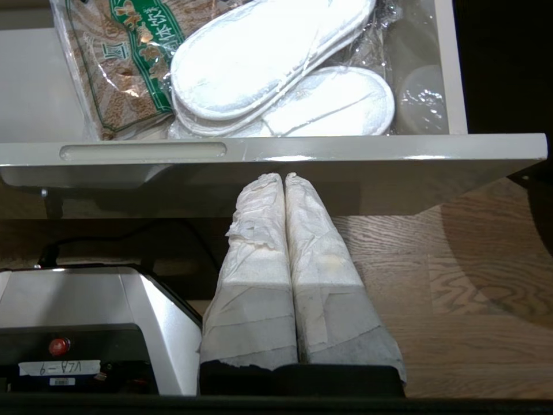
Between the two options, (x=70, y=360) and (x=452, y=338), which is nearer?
(x=70, y=360)

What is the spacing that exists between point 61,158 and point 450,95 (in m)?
0.315

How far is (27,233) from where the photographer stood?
84.6cm

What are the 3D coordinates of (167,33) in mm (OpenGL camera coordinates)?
(-134, 212, -442)

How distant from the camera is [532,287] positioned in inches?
34.08

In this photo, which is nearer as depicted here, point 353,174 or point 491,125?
point 353,174

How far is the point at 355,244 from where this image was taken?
850 millimetres

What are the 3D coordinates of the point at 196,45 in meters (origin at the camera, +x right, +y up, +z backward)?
(-0.093, 0.187, -0.420)

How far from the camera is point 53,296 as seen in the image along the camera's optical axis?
569 mm

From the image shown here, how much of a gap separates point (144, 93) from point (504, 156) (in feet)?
1.258

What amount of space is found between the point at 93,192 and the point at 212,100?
17.0 centimetres

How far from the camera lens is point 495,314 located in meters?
0.845

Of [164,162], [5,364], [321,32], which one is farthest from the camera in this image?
[5,364]

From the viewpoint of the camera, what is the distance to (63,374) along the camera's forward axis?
1.816ft

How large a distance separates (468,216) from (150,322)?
0.719m

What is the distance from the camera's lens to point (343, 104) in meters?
0.443

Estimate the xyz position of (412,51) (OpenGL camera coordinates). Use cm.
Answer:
(13.7, 15.9, -38.5)

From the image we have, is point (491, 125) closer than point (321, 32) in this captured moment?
No

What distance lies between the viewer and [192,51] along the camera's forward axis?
419 mm

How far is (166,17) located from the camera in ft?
1.459

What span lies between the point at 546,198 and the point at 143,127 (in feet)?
2.975

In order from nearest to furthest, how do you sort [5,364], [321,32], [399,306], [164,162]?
[164,162] → [321,32] → [5,364] → [399,306]

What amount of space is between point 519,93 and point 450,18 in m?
0.753
